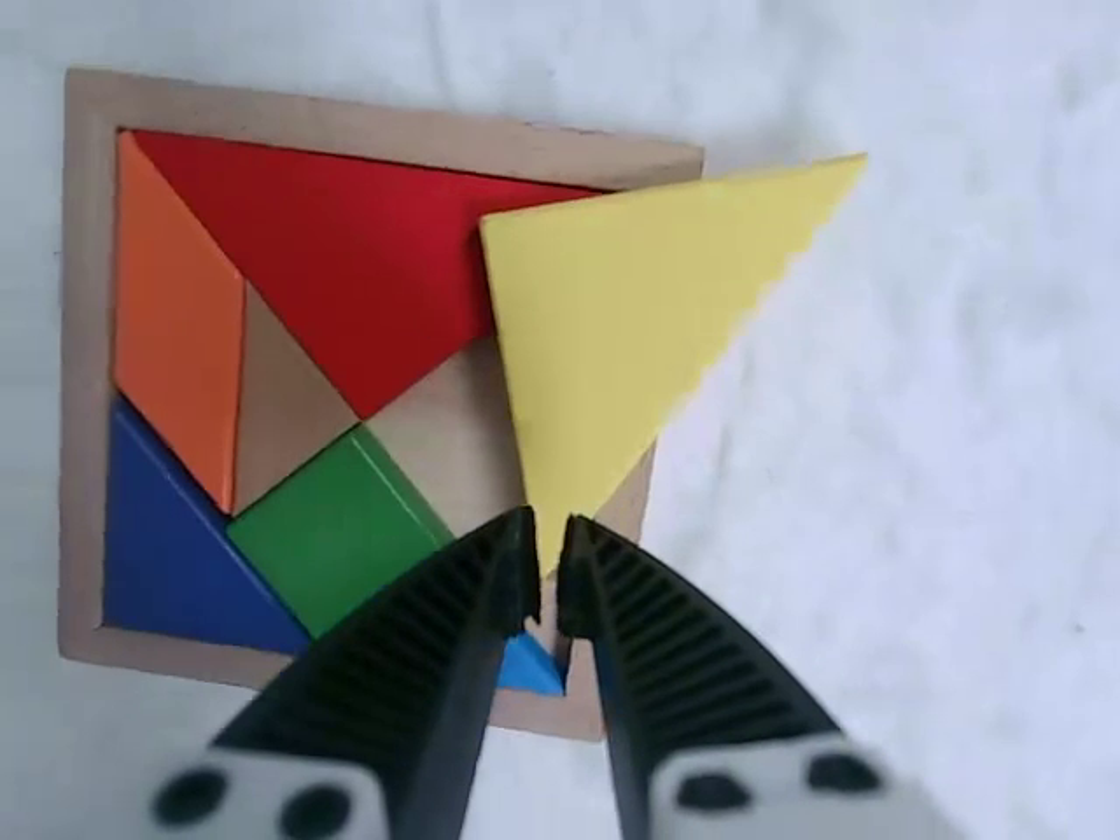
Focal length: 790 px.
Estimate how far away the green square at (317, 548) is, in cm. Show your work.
Real size ≈ 3.6 cm
Edges: (269, 586), (407, 479)
Size in pixels = √((407 − 269)² + (586 − 479)²) = 175 px
Depth = focal length × real size / size in pixels = 790 × 3.6 / 175 = 16.3 cm
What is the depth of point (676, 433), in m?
0.164
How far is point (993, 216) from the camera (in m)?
0.155
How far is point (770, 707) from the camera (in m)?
0.088
